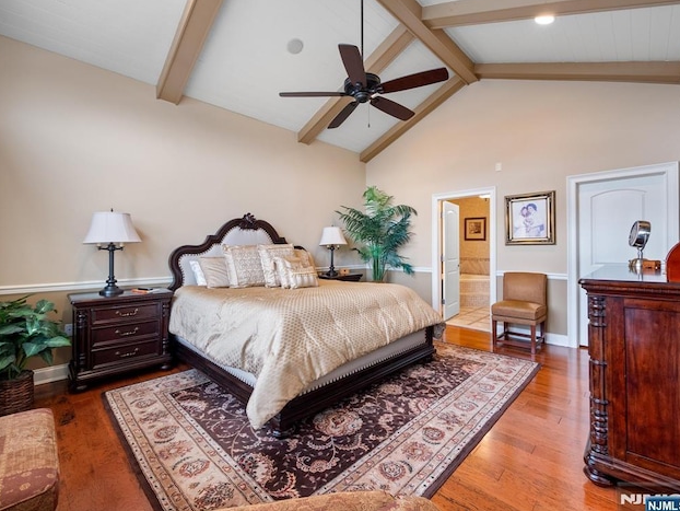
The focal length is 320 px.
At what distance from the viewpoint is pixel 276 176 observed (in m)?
4.81

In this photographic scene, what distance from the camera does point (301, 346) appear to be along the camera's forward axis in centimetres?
213

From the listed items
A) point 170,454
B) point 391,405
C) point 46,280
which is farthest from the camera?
point 46,280

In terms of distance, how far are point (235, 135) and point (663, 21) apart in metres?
4.49

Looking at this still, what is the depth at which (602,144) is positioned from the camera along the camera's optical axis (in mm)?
3707

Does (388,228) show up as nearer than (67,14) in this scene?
No

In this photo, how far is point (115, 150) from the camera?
132 inches

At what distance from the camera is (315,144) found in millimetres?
5349

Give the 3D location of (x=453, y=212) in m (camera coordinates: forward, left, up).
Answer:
(5.55, -1.98, 0.75)

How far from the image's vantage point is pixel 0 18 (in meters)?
2.62

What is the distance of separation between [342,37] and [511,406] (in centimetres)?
403

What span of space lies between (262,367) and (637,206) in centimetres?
436

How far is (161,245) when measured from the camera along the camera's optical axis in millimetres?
3685

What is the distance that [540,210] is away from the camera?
13.7ft

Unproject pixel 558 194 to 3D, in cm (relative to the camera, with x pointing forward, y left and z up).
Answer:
(404, -277, 78)

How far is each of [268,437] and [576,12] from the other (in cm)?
408

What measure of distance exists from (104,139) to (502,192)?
492 centimetres

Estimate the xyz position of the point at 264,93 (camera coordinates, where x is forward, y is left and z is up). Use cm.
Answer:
(412, 100, 213)

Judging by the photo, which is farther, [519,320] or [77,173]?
[519,320]

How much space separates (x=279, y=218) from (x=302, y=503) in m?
4.36

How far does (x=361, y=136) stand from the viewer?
5602mm

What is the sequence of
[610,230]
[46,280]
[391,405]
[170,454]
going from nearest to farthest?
[170,454], [391,405], [46,280], [610,230]

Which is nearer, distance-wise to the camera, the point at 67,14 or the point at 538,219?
the point at 67,14
